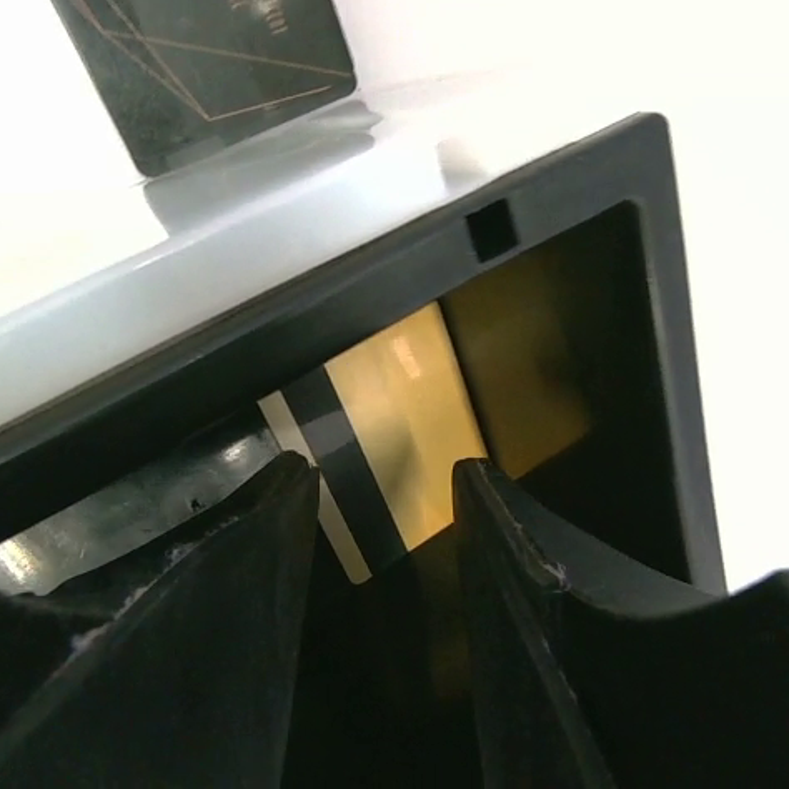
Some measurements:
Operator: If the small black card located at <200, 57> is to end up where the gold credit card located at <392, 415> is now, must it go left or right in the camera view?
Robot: right
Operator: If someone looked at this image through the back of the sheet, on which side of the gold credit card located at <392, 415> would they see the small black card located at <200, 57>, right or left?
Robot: right
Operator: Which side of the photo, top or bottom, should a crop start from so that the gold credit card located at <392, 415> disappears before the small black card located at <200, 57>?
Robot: bottom
